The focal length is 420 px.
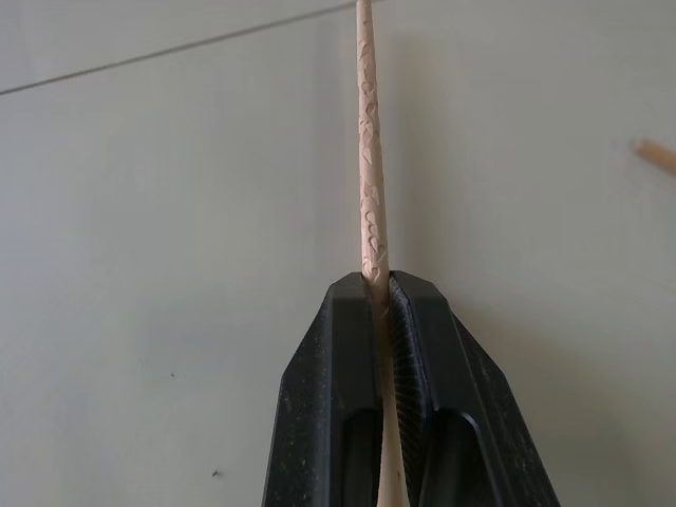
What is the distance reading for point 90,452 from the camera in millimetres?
99

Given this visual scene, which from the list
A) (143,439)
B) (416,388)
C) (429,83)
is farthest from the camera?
(429,83)

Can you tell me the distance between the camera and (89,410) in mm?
102

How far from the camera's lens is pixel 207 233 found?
115 millimetres

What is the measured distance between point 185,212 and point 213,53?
58mm

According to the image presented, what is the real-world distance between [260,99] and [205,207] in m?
0.039

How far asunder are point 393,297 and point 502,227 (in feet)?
0.151

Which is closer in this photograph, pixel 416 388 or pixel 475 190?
pixel 416 388

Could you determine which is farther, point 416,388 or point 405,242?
point 405,242

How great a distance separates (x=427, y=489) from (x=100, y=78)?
15.0cm

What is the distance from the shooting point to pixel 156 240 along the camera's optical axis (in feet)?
0.379

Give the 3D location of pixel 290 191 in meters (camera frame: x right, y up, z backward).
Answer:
(-0.013, 0.018, -0.119)

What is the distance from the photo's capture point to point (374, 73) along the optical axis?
12.1cm

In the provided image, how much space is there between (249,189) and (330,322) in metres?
0.062

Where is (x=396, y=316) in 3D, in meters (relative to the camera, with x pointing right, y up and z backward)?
(0.012, -0.012, -0.083)

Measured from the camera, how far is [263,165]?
12.2cm

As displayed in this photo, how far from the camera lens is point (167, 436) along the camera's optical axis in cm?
9.9

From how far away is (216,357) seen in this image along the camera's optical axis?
0.343 feet

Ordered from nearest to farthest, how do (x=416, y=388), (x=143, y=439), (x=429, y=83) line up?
(x=416, y=388) → (x=143, y=439) → (x=429, y=83)

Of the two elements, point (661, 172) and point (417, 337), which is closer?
point (417, 337)

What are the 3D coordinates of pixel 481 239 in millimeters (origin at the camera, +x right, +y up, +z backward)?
(39, 5, -113)

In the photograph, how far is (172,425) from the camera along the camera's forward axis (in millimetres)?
100

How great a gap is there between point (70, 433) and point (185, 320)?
1.46 inches
